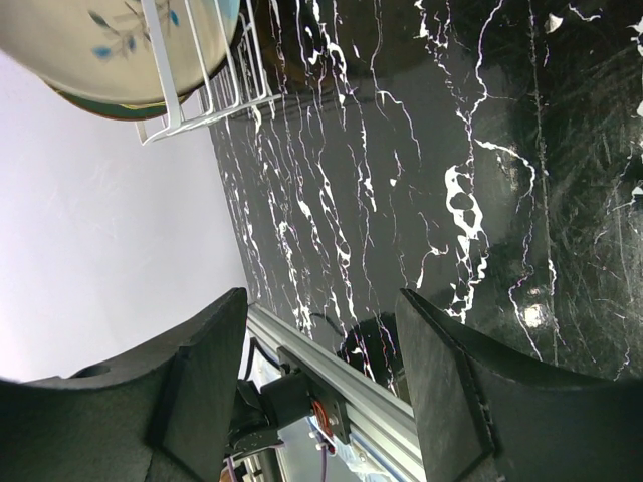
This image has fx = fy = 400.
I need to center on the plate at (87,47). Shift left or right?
Left
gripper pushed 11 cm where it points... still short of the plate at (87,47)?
Yes
